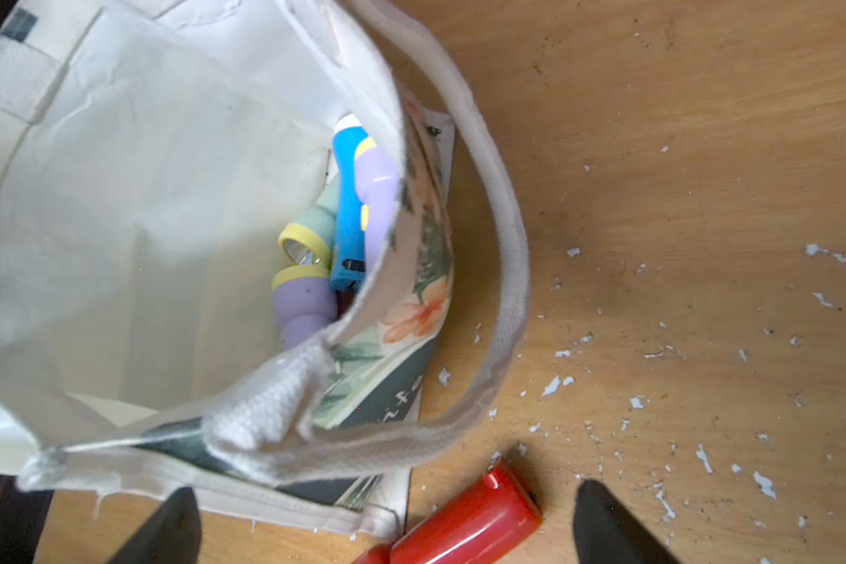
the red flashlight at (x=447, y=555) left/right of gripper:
right
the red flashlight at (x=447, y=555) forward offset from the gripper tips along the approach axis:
10 cm
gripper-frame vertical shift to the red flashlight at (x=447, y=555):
17 cm down
